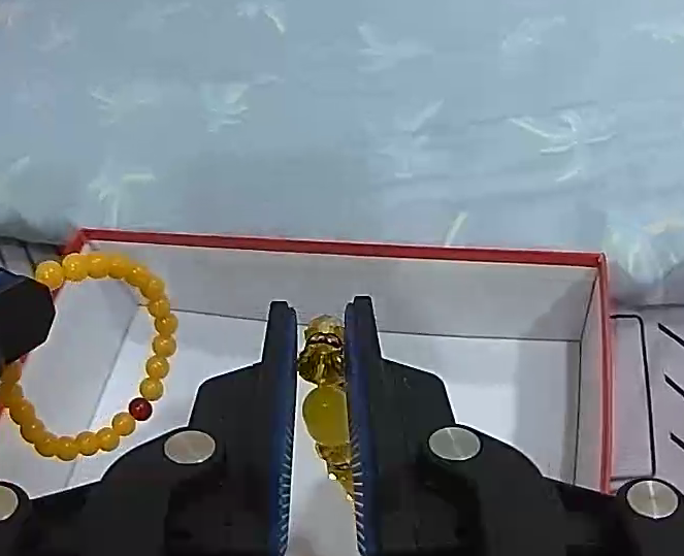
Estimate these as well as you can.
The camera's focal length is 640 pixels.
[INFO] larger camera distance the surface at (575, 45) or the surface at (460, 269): The surface at (575, 45)
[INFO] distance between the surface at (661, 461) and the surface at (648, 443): 1.0 centimetres
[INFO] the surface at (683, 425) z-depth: 23.6 centimetres
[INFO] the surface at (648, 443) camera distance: 23.7 centimetres
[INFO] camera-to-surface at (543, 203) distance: 27.3 centimetres
